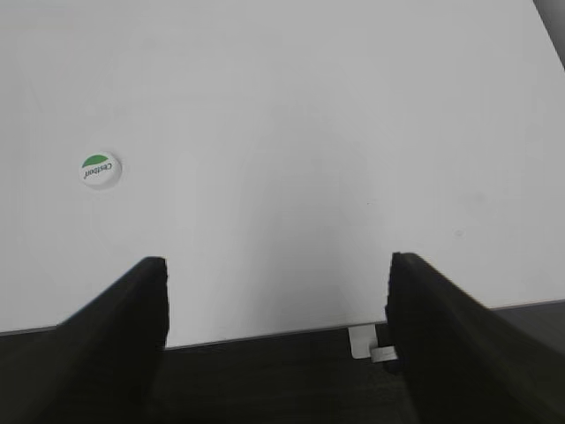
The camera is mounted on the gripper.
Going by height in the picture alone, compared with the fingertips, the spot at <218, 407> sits lower.
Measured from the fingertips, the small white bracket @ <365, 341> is 10.3 in away.
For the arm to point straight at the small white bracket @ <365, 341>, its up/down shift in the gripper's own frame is 7.1 in down.
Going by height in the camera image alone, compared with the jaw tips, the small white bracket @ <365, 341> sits lower.
